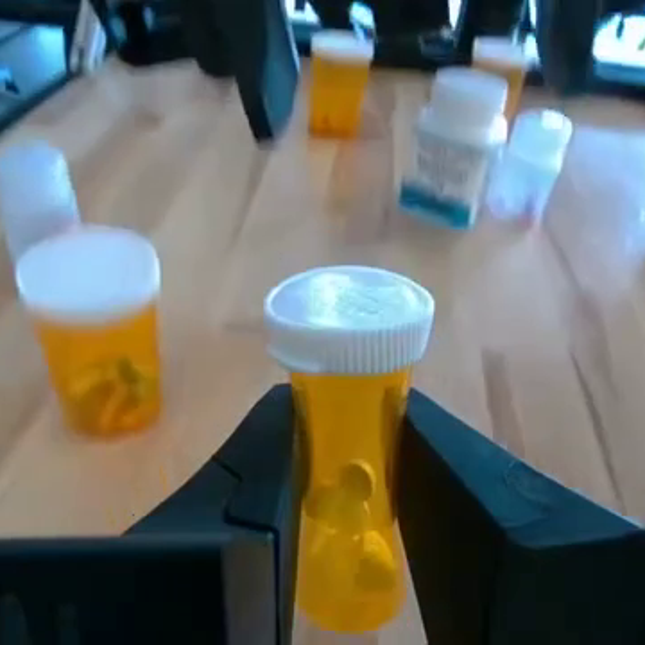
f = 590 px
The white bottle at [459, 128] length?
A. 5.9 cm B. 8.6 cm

B

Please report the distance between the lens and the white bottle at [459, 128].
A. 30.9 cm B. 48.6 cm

A

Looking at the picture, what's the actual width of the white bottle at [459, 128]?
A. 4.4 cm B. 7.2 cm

A

